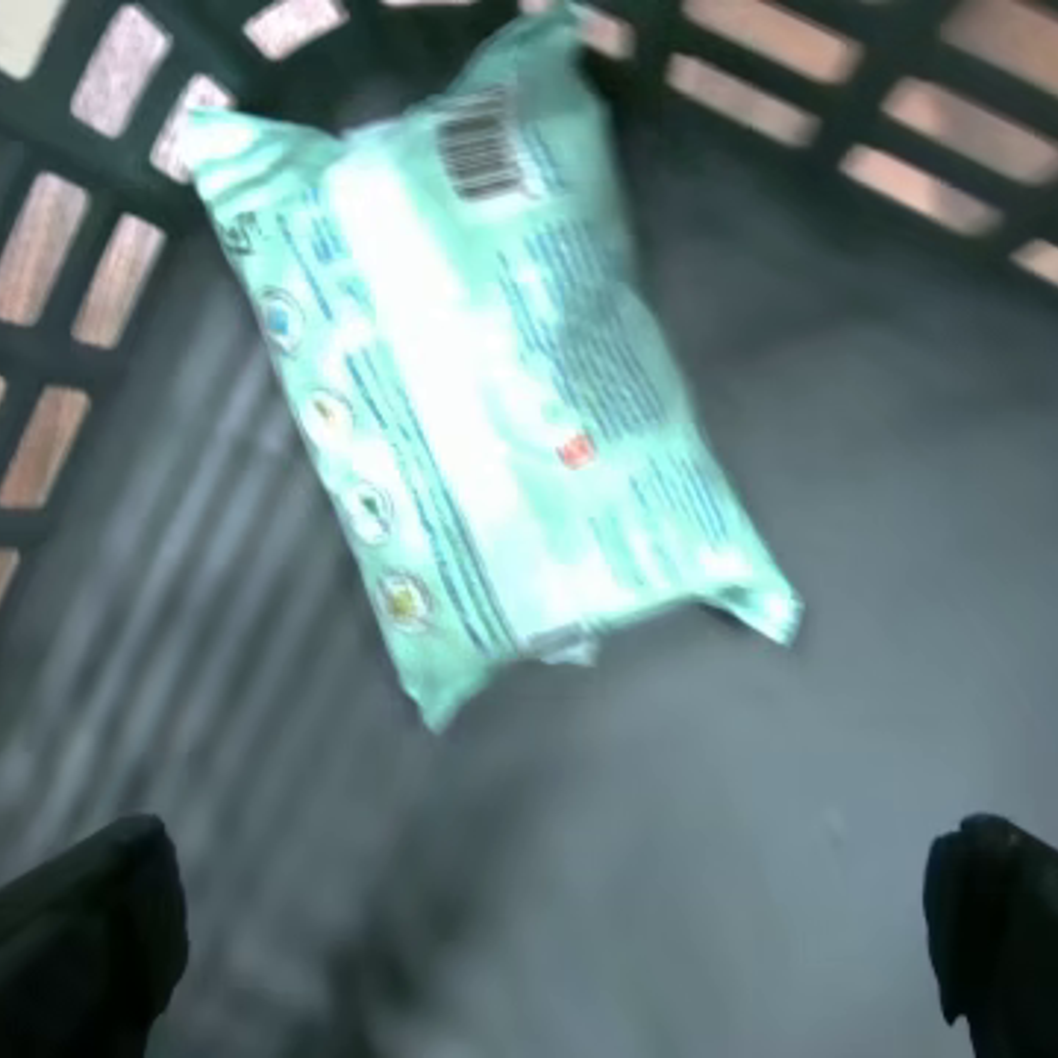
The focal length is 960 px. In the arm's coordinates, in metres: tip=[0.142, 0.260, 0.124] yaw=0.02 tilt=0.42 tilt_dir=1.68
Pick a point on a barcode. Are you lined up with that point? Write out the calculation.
Barcode: pixel (483, 166)
Where the gripper would land: (579, 671)
Error right in the picture ≈ -0.017 m
Error up in the picture ≈ 0.093 m
Picture right, in the arm's axes = (cos(yaw), sin(yaw)) = (cos(0.02), sin(0.02)) = (1.000, 0.020)
Picture up, in the arm's axes = (-sin(yaw), cos(yaw)) = (-0.020, 1.000)
Move = error right × picture right + error up × picture up = -0.017 × (1.000, 0.020) + 0.093 × (-0.020, 1.000) = (-0.019, 0.093) m
New position = tip + move = (0.142, 0.260) + (-0.019, 0.093) = (0.123, 0.353) m
Distance to move = √((-0.019)² + 0.093²) = 0.095 m
Lined up (within 0.02 m)? 0.095 ≥ 0.02, so no
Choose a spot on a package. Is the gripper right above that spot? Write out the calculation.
Package: pixel (424, 233)
Where the gripper would land: (579, 671)
Error right in the picture ≈ -0.026 m
Error up in the picture ≈ 0.082 m
Picture right, in the arm's axes = (cos(yaw), sin(yaw)) = (cos(0.02), sin(0.02)) = (1.000, 0.020)
Picture up, in the arm's axes = (-sin(yaw), cos(yaw)) = (-0.020, 1.000)
Move = error right × picture right + error up × picture up = -0.026 × (1.000, 0.020) + 0.082 × (-0.020, 1.000) = (-0.028, 0.081) m
New position = tip + move = (0.142, 0.260) + (-0.028, 0.081) = (0.114, 0.341) m
Distance to move = √((-0.028)² + 0.081²) = 0.086 m
Lined up (within 0.02 m)? 0.086 ≥ 0.02, so no
